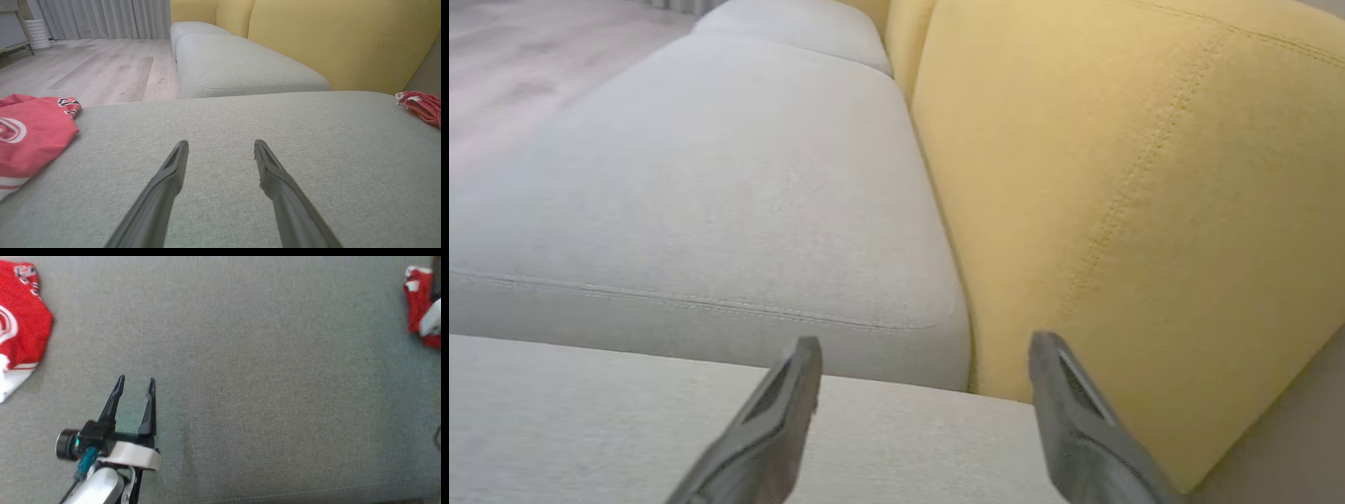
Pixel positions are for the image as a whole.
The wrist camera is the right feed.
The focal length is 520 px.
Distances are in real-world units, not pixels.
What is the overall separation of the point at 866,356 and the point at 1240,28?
402 millimetres

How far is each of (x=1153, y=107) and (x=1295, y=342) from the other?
0.274m

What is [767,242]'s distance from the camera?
536 mm

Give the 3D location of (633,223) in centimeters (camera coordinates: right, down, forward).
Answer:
(-25.5, -2.6, 51.3)

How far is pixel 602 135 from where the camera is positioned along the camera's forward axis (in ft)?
2.165

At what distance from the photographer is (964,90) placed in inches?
34.08

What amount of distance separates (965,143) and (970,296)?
0.272 metres

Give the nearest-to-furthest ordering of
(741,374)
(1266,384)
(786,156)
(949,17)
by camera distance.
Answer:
(741,374)
(1266,384)
(786,156)
(949,17)

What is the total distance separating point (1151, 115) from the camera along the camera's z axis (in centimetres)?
39.3

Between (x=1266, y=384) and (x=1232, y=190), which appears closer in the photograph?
(x=1232, y=190)

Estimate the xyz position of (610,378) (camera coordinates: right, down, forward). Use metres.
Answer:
(-0.184, 0.081, 0.330)

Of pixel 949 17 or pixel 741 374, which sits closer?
pixel 741 374

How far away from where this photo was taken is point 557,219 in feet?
1.628

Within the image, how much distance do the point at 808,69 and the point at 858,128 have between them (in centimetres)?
33.6

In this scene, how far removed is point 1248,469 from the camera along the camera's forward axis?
0.543 m

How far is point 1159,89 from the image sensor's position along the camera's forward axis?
0.391 metres

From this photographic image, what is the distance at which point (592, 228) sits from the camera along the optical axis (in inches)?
19.47

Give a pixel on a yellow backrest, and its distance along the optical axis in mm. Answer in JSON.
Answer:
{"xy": [1137, 151], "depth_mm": 399}
